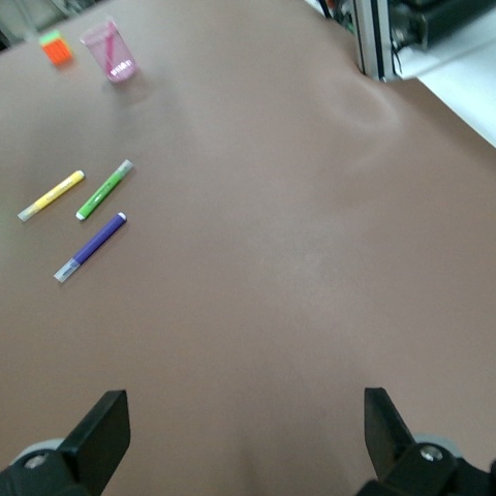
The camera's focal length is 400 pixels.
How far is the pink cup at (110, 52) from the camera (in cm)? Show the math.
Real size ≈ 7.8 cm
Edges: (96, 60), (125, 44)
Size in the image = √((125 − 96)² + (60 − 44)²) = 33 px
Distance = focal length × real size ÷ size in the image = 400 × 7.8 ÷ 33 = 94.5 cm
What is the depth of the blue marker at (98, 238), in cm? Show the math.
Real size ≈ 13.3 cm
Edges: (57, 279), (125, 214)
Size in the image = √((125 − 57)² + (279 − 214)²) = 94 px
Distance = focal length × real size ÷ size in the image = 400 × 13.3 ÷ 94 = 56.6 cm
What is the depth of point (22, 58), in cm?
131.2
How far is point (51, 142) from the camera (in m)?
0.857
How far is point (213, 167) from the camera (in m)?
0.627
